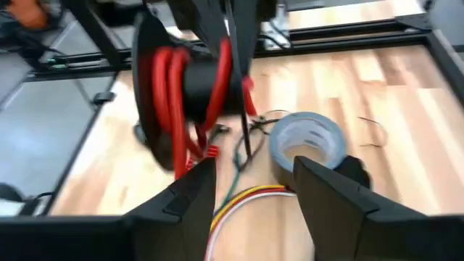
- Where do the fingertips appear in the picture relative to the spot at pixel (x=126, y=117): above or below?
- below
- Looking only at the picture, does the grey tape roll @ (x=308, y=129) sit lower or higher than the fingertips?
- higher
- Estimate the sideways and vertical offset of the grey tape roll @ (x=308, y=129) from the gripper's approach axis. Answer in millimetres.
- right 111 mm and down 76 mm
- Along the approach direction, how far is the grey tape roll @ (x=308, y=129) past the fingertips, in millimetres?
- 251 mm
